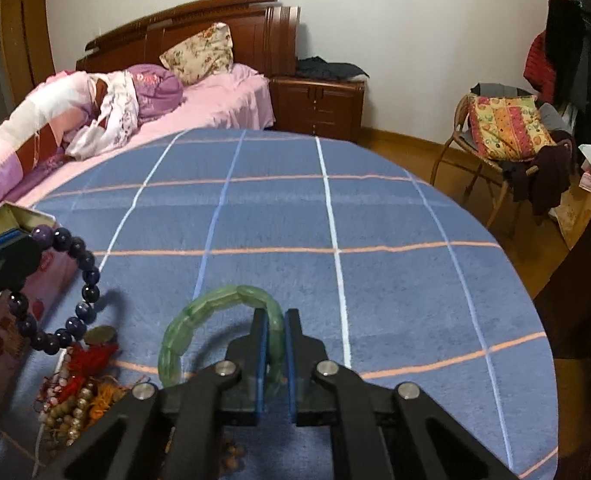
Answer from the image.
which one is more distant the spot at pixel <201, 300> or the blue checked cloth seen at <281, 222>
the blue checked cloth seen at <281, 222>

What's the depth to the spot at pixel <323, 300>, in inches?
6.3in

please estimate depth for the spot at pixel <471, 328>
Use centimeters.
13.8cm

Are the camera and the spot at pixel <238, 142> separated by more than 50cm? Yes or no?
no

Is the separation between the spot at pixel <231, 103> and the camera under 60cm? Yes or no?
no

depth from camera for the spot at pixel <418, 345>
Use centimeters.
13.5cm

